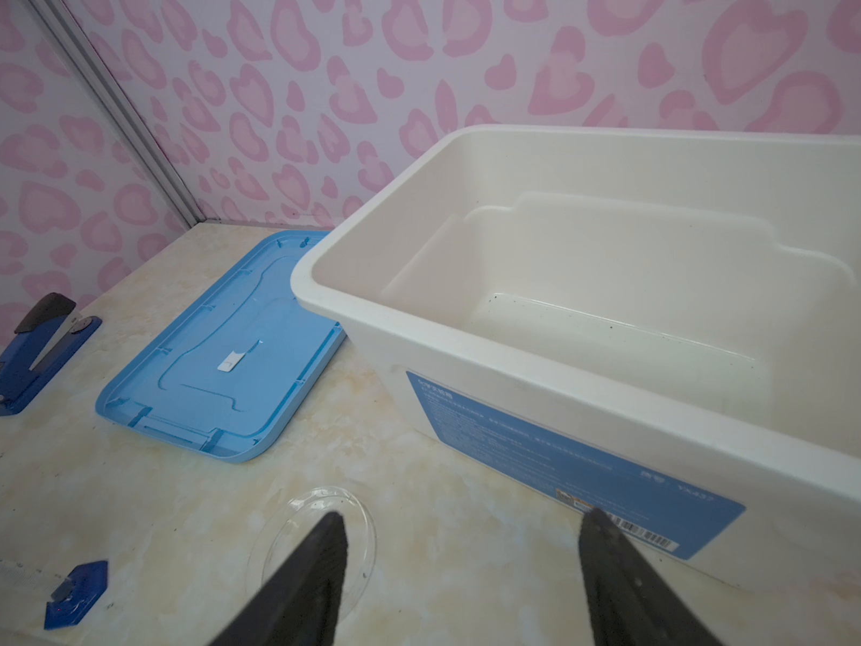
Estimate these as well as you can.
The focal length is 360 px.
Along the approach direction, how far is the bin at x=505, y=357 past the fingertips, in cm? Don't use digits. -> seven centimetres
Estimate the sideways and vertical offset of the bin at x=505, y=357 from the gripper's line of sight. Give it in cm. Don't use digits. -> right: two centimetres and up: one centimetre
